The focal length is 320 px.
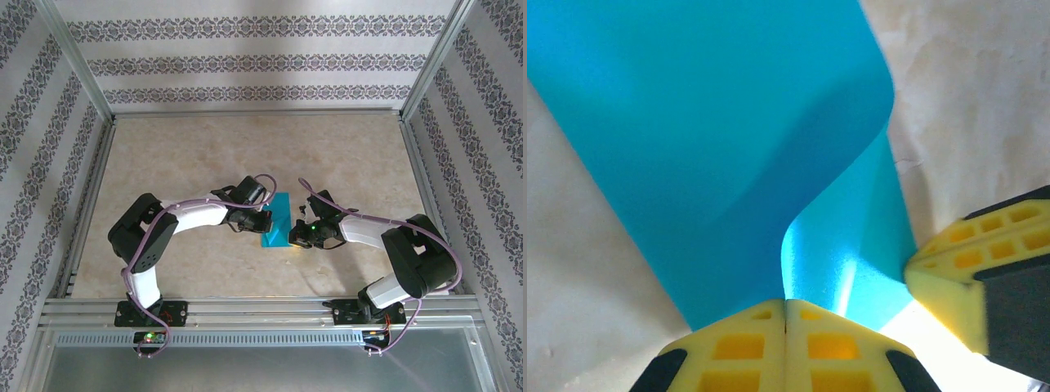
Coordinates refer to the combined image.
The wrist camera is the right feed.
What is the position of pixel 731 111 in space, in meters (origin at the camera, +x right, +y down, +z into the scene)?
(-0.015, -0.026, 0.095)

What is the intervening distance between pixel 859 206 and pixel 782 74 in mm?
57

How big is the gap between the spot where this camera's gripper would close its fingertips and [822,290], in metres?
0.03

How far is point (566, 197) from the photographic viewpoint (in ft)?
0.26

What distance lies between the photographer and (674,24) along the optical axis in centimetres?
8.5

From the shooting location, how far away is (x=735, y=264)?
104 millimetres

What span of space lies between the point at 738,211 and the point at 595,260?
4.1cm

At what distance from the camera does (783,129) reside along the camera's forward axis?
10.5cm

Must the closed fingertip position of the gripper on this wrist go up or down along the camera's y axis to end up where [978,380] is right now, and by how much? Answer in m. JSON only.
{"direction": "down", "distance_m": 0.077}

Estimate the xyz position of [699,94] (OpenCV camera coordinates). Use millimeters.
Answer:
(-24, -30, 91)

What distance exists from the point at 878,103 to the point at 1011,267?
0.07 meters

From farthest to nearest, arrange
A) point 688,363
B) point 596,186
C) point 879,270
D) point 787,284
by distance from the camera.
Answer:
point 879,270 > point 787,284 > point 596,186 > point 688,363

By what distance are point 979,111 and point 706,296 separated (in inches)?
5.87

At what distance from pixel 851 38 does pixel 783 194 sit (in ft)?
0.20

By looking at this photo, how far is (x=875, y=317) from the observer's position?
5.56 inches

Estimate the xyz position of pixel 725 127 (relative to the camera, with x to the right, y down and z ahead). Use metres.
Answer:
(-0.017, -0.021, 0.095)

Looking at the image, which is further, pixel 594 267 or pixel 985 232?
pixel 985 232

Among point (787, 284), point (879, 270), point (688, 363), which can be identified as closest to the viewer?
point (688, 363)

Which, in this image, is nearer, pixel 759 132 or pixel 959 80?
pixel 759 132

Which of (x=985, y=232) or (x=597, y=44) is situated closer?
(x=597, y=44)

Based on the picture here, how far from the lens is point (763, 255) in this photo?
0.356 feet

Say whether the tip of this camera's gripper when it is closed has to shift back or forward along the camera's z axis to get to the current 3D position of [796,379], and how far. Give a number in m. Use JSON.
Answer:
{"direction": "back", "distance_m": 0.038}

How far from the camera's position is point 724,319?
7.8cm

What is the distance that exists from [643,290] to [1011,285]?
11.5cm

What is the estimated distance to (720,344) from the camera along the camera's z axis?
7.0 cm

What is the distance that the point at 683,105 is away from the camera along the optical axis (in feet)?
0.29

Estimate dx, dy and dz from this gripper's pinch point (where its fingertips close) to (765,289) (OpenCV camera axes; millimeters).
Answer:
(-7, -3, 17)
